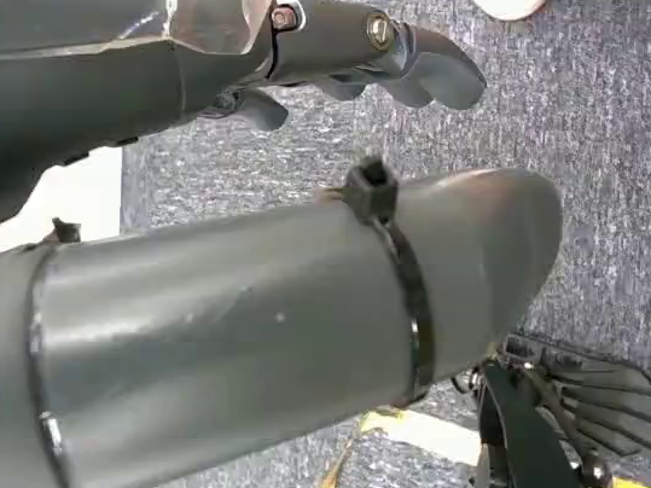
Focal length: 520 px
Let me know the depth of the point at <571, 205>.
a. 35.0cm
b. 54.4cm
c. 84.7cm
b. 54.4cm
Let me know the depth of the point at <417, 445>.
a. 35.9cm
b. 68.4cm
b. 68.4cm
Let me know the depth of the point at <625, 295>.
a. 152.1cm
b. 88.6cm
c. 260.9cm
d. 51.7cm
d. 51.7cm
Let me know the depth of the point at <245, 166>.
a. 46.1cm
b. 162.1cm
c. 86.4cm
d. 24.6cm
c. 86.4cm
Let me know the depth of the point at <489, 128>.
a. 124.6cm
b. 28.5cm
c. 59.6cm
c. 59.6cm
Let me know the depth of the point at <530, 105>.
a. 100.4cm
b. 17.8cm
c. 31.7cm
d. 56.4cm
d. 56.4cm
